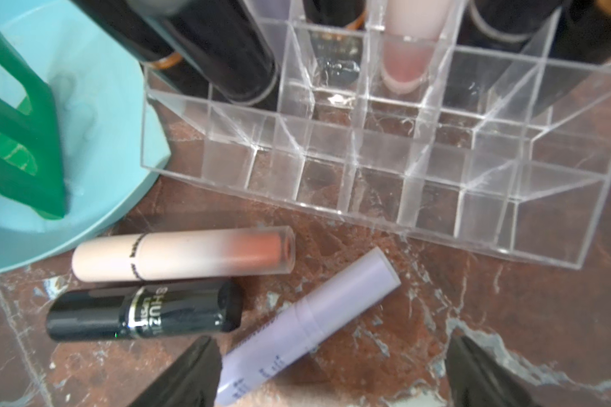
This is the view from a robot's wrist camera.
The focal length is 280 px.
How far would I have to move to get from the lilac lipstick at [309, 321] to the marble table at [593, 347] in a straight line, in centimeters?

around 11.1 centimeters

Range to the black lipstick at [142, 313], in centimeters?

around 11.1 centimeters

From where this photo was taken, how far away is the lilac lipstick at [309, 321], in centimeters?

around 10.8 centimeters

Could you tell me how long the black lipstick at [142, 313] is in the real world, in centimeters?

around 7.8 centimeters

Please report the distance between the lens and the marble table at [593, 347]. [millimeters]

around 111 millimeters

